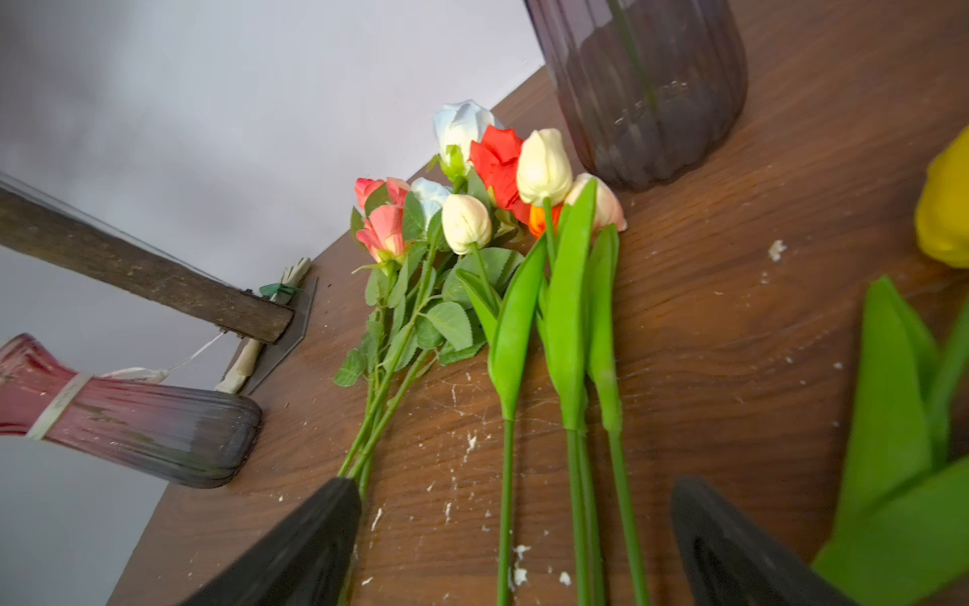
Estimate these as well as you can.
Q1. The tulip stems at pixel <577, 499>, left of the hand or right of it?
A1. right

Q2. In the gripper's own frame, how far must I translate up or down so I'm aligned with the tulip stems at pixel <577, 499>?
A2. down 0.048 m

